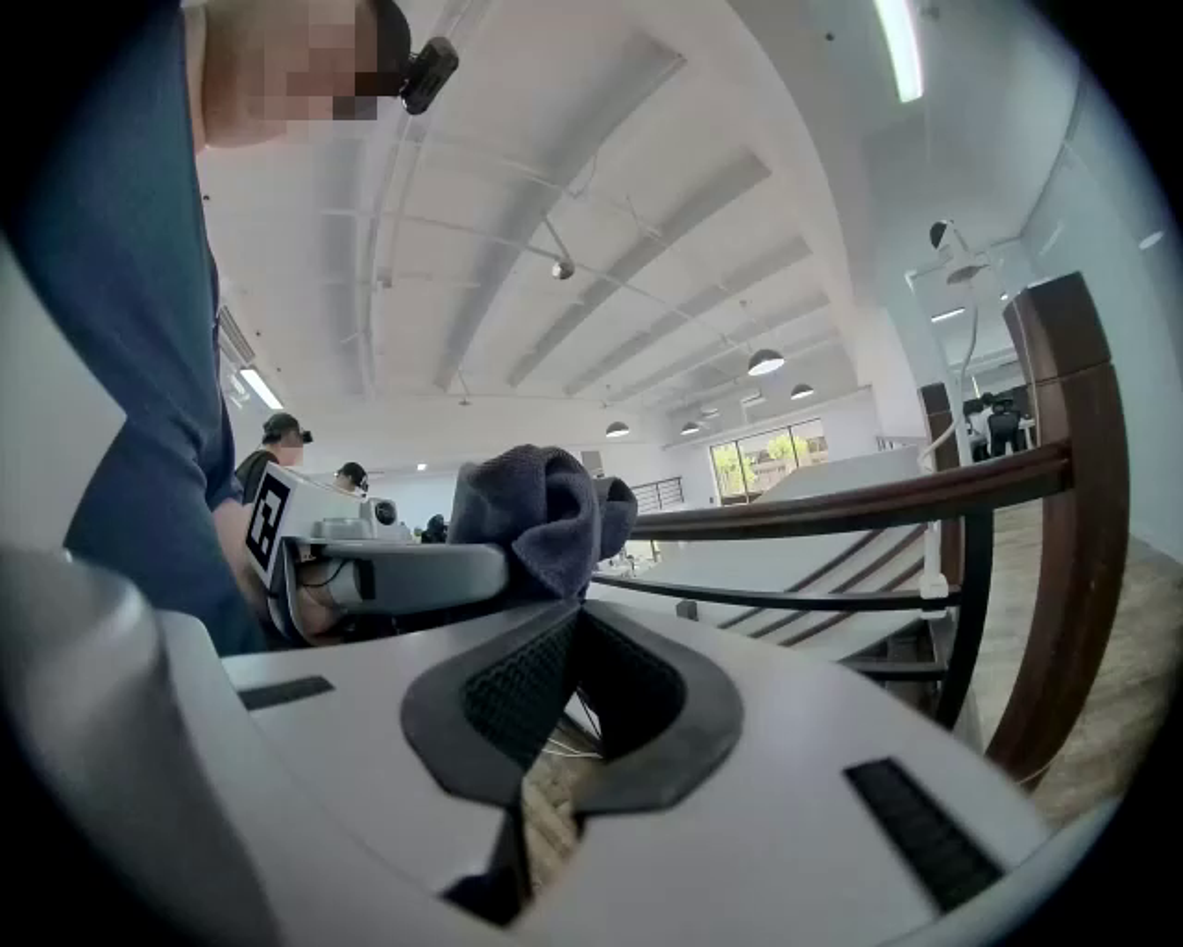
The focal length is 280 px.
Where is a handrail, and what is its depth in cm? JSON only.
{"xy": [799, 515], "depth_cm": 49.5}
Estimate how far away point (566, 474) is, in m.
0.122
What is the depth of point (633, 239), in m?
2.769
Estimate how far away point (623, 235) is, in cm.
269.3
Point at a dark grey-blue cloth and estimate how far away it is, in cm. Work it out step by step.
Pixel: (531, 502)
Edges: (515, 560), (569, 455)
Size in pixels = sqrt((569 - 515)**2 + (560 - 455)**2) = 118 px
Real size ~ 5.2 cm
Depth = focal length * real size / size in pixels = 280 * 5.2 / 118 = 12.3 cm
